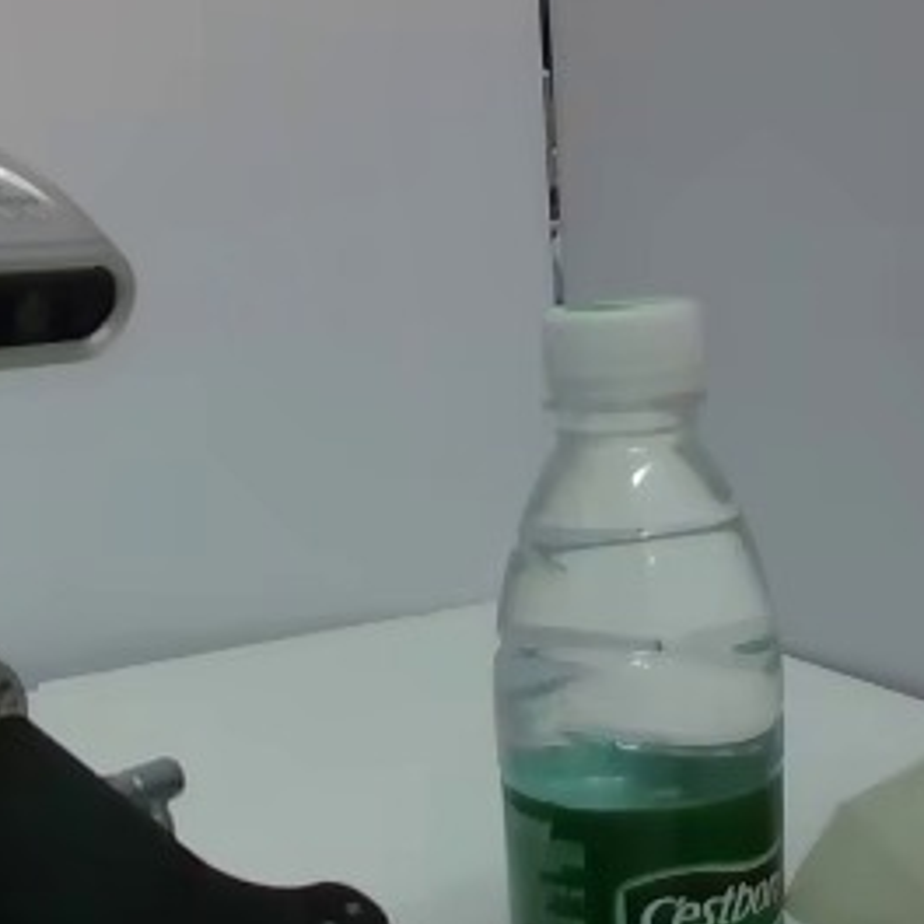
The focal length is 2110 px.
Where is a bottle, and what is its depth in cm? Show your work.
Position in the image: (635, 680)
Endpoints: (502, 737), (782, 732)
Apparent size = √((782 - 502)² + (737 - 732)²) = 280 px
Actual size ≈ 5.7 cm
Depth = focal length × actual size / apparent size = 2110 × 5.7 / 280 = 43.0 cm
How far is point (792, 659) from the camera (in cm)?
83.8
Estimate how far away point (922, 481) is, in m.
0.755
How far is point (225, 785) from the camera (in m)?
0.728
